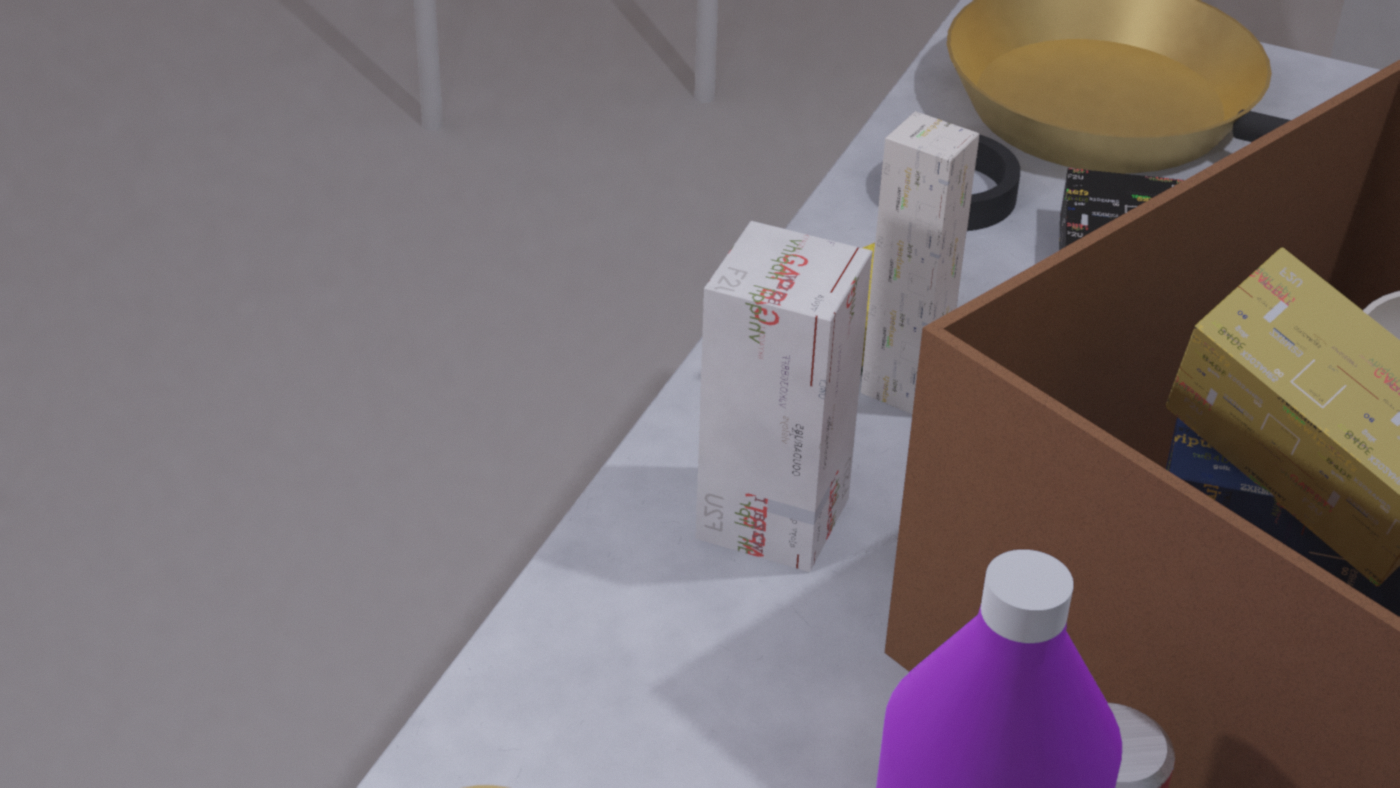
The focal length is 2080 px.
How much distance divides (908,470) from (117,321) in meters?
1.634

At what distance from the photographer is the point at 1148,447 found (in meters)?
1.205

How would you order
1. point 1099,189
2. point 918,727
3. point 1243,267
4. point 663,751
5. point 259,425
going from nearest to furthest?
point 918,727
point 663,751
point 1243,267
point 1099,189
point 259,425

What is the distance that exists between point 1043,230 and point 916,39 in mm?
1651

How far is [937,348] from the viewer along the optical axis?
0.980 m

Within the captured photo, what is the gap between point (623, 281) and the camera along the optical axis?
8.365 feet

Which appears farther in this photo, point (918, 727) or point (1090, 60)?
point (1090, 60)

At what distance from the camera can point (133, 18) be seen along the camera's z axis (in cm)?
302.6

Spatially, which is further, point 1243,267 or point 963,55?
point 963,55

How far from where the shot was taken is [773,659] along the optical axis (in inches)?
43.87

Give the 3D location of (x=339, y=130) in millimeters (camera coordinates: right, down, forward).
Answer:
(-487, -356, 2803)

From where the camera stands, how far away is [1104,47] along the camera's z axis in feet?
5.361

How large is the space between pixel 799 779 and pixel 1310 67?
0.847 meters

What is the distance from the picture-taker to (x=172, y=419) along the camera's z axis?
232.2 centimetres

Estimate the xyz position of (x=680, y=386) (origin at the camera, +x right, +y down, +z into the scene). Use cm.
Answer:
(-1.2, -0.5, 129.5)

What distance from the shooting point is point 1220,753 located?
946 millimetres

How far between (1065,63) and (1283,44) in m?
1.575

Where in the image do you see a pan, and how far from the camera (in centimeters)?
[1111, 79], 159.6 centimeters
